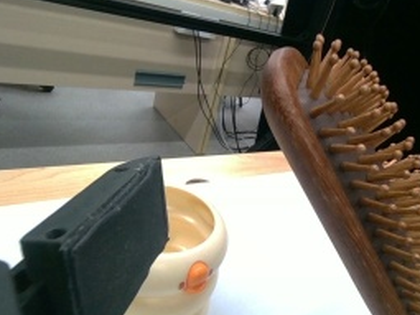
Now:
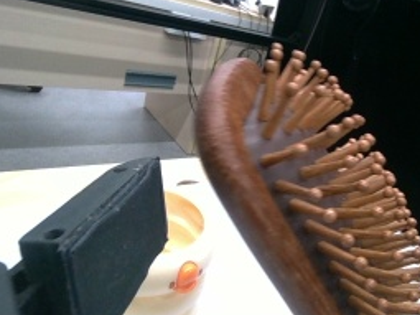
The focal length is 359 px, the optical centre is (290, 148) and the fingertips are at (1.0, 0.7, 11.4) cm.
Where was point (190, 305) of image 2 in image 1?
[200, 307]
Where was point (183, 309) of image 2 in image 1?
[193, 310]
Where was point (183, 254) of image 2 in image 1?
[193, 254]
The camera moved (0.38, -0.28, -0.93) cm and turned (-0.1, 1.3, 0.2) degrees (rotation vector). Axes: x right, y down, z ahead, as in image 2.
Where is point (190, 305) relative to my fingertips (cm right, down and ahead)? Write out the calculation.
Same point in image 1: (200, 307)
Lens distortion: small
Corrected for the turn = (200, 307) rotated by (0.1, -1.3, -0.2) degrees = (192, 308)
Parallax in y = 308 - 305 = 3 px, too small to triangulate
Depth by eye ≈ 27.1 cm
Right of the camera ≈ -7.7 cm
Down from the camera ≈ 12.0 cm
Offset = (right, down, depth) - fingertips = (-7.7, 12.0, 27.1) - (1.0, 0.7, 11.4) = (-8.7, 11.3, 15.7) cm
Between the fingers? no
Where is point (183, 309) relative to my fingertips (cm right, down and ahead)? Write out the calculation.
Same point in image 1: (193, 310)
Lens distortion: small
Corrected for the turn = (193, 310) rotated by (0.1, -1.3, -0.2) degrees = (185, 311)
Parallax in x = 185 - 183 = 2 px, too small to triangulate
Depth by eye ≈ 26.6 cm
Right of the camera = (x - centre x) * depth / focal length = (183 - 290) * 26.6 / 359 = -7.9 cm
Down from the camera = (y - centre y) * depth / focal length = (309 - 148) * 26.6 / 359 = 11.9 cm
Offset = (right, down, depth) - fingertips = (-7.9, 11.9, 26.6) - (1.0, 0.7, 11.4) = (-8.9, 11.2, 15.2) cm
Between the fingers? no
